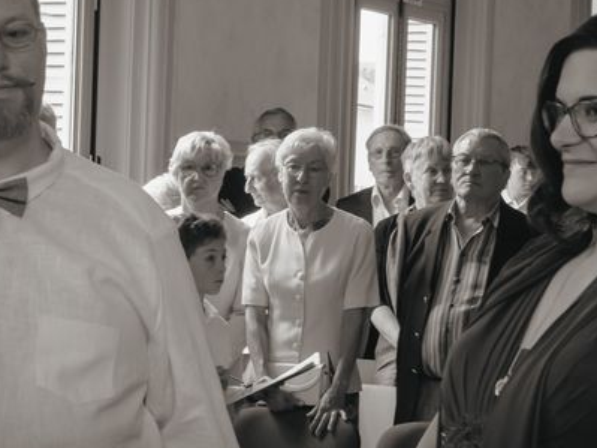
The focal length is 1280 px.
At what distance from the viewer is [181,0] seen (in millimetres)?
6931

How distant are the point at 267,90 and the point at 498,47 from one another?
3.31 metres

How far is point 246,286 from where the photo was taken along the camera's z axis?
15.4ft

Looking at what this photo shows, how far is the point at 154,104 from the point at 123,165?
36 centimetres

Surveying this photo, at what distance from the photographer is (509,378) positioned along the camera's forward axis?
1.98 metres

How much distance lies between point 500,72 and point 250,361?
6.11 meters

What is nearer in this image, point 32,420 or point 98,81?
point 32,420

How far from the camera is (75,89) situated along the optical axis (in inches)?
259

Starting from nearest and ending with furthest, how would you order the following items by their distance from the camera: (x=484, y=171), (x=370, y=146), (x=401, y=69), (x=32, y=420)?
(x=32, y=420)
(x=484, y=171)
(x=370, y=146)
(x=401, y=69)

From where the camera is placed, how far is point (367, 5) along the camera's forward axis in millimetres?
8645

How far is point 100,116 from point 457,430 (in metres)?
4.89

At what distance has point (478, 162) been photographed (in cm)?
444

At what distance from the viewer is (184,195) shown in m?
4.92

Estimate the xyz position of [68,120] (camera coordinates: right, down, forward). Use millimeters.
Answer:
(-1178, -528, 6551)

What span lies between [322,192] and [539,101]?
106 inches

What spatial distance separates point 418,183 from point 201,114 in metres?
1.87

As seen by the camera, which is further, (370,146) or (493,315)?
(370,146)

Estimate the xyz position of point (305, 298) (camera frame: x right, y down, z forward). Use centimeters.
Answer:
(3, 27, 462)

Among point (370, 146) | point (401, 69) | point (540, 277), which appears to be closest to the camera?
point (540, 277)

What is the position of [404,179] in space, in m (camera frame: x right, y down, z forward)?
(0.50, -0.21, 6.01)

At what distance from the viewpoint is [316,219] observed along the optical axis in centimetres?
471

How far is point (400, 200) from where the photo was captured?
241 inches
